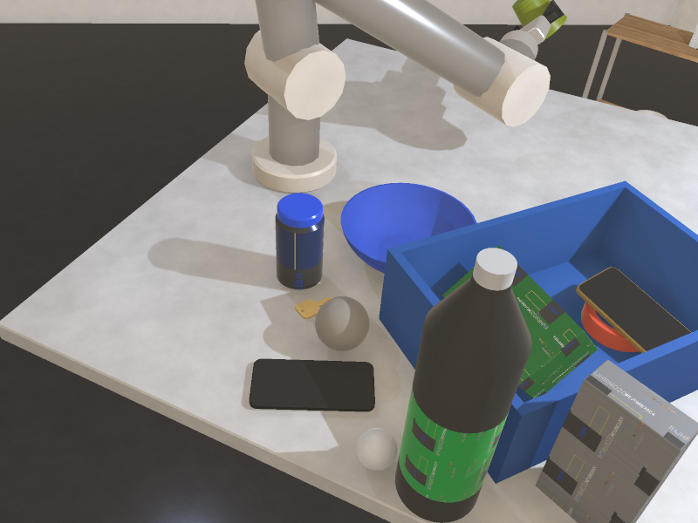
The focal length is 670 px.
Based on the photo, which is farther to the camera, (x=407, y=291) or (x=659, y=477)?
(x=407, y=291)

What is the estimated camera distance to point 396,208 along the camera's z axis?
3.319 feet

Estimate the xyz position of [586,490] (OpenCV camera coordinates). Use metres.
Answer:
(0.229, 0.220, 0.643)

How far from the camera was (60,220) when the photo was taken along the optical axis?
2402 mm

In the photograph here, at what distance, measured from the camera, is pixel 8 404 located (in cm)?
180.9

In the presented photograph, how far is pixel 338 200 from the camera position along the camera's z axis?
1062mm

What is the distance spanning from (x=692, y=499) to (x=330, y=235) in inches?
22.26

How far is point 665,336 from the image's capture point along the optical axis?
82.6 cm

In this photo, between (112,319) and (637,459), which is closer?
(637,459)

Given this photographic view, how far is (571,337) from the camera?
2.379 ft

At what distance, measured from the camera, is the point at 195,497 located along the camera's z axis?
1.640 meters

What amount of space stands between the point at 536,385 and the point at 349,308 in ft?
0.756

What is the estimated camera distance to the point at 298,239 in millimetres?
837

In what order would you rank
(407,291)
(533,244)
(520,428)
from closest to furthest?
(520,428) < (407,291) < (533,244)

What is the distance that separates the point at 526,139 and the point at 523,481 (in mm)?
714

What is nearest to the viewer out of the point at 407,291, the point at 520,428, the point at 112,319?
the point at 520,428

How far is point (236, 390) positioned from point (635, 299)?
0.518 m

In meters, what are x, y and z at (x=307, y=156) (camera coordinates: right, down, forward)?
(-0.066, -0.167, 1.062)

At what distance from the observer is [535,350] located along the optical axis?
74.1 cm

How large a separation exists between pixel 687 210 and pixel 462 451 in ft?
2.392

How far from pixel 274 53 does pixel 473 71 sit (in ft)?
1.007

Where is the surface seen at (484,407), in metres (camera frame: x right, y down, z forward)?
(0.110, 0.118, 0.541)
